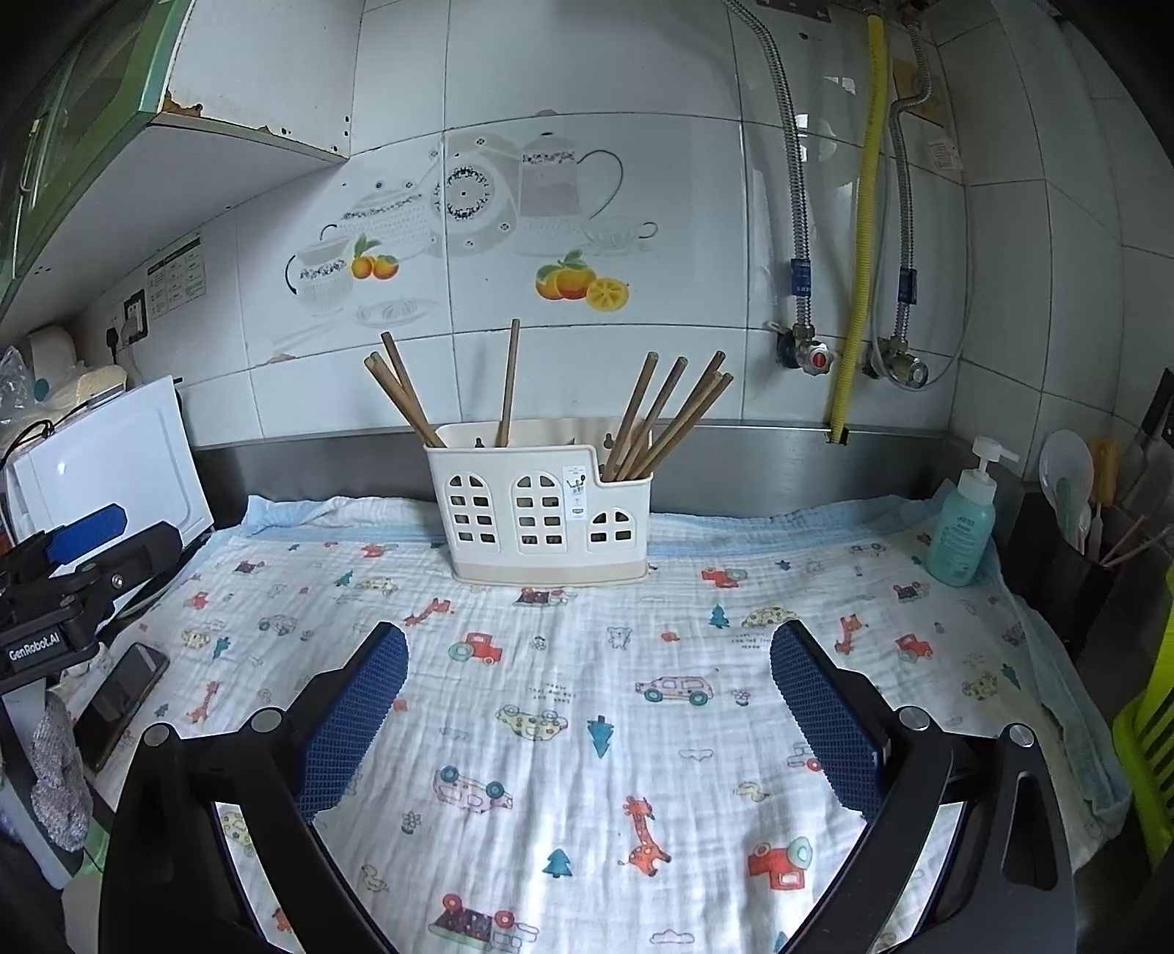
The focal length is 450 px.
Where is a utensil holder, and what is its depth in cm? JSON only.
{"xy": [532, 514], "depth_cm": 38.7}
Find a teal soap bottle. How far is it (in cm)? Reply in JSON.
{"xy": [968, 511], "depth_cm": 34.1}
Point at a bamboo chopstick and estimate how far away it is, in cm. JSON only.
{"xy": [621, 439], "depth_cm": 36.7}
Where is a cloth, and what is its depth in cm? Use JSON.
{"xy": [585, 770], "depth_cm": 24.8}
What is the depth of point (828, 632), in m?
0.34
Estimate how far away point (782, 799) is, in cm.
21.1
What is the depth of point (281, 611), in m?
0.38
